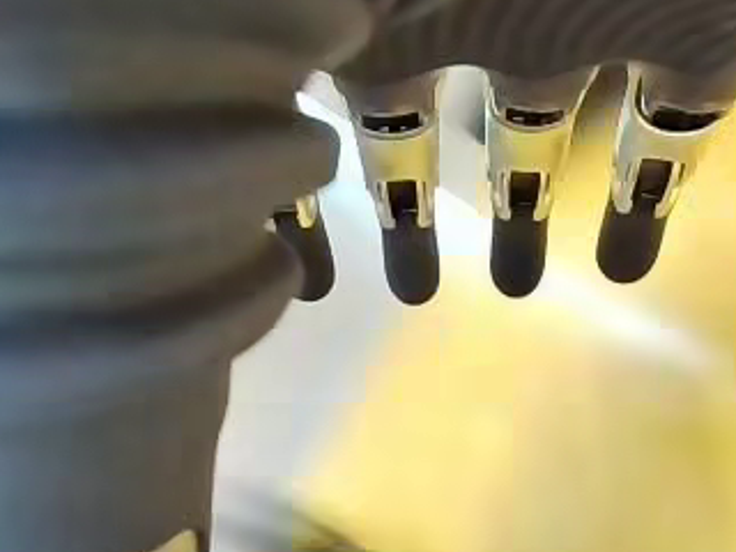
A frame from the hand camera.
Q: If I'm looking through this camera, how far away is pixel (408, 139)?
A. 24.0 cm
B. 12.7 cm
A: B.
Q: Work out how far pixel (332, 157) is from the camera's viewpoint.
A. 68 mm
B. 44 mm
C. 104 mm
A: A.
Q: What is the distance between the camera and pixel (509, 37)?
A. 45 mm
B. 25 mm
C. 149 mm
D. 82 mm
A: D.
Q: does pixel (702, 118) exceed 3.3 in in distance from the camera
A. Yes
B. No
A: A.
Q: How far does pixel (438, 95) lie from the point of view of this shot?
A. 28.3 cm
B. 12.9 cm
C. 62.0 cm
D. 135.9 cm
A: B.
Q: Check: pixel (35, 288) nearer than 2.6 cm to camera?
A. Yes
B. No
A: B.
